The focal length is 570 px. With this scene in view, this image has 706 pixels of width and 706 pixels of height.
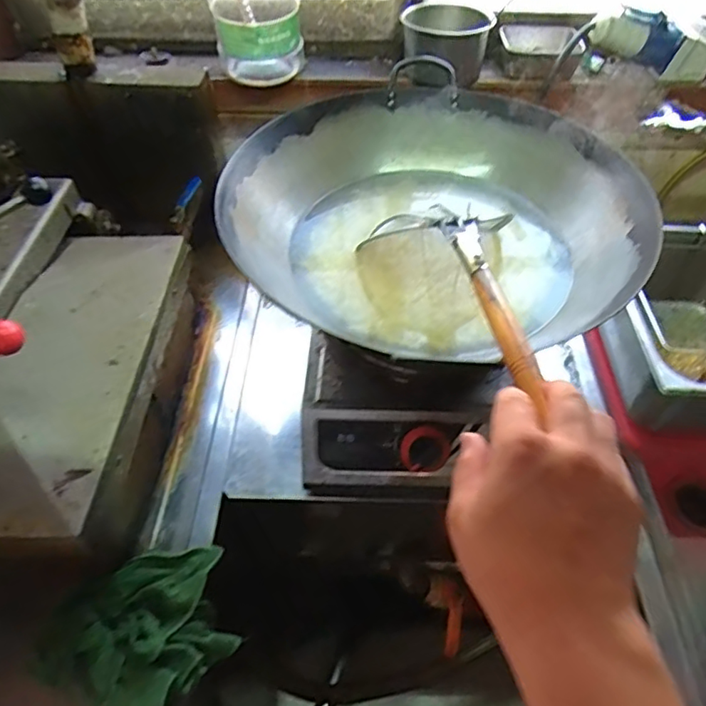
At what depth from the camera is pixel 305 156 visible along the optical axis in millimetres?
783

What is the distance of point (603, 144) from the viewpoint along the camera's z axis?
2.199 feet

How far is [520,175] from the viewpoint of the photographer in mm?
770

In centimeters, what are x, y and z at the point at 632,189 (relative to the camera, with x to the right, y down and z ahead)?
(33.1, -19.4, 65.5)

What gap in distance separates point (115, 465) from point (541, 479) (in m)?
0.51

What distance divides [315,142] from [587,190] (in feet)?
1.23

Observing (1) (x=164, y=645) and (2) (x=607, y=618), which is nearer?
(2) (x=607, y=618)

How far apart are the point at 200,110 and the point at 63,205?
0.32 meters

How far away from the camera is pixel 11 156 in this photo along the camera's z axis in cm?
88.8

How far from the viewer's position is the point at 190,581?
0.68 meters

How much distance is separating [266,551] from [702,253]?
843 millimetres

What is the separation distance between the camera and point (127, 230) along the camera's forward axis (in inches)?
35.71

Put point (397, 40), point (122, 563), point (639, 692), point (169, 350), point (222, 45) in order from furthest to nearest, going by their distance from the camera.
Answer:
1. point (397, 40)
2. point (222, 45)
3. point (169, 350)
4. point (122, 563)
5. point (639, 692)

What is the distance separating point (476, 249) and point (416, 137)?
35.6 centimetres

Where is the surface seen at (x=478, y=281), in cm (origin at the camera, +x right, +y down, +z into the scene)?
(11.8, -6.8, 52.6)

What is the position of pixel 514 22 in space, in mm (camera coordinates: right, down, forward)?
(288, -589, 982)

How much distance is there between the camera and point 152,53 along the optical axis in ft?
3.37

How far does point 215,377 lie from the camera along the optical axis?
90.9 centimetres

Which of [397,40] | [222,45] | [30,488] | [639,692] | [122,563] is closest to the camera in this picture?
[639,692]

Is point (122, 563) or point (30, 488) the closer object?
point (30, 488)

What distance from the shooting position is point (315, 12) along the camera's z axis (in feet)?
3.30

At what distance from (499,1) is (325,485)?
94.3 cm

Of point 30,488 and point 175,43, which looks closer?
point 30,488
